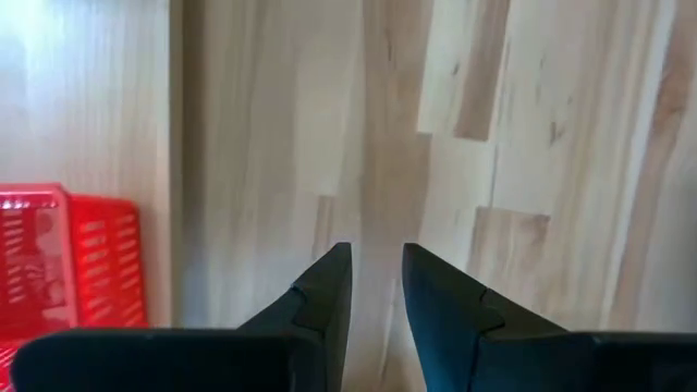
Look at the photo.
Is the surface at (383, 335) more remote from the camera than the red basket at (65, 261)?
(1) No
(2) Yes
2

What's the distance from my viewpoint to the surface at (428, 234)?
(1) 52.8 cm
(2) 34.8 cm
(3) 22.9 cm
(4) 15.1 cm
3

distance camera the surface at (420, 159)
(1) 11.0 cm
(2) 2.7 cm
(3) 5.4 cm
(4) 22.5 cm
4

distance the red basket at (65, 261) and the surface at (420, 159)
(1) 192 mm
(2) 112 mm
1

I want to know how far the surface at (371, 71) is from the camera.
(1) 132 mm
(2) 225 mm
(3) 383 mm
2

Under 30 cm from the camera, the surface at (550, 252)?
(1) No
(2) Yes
2

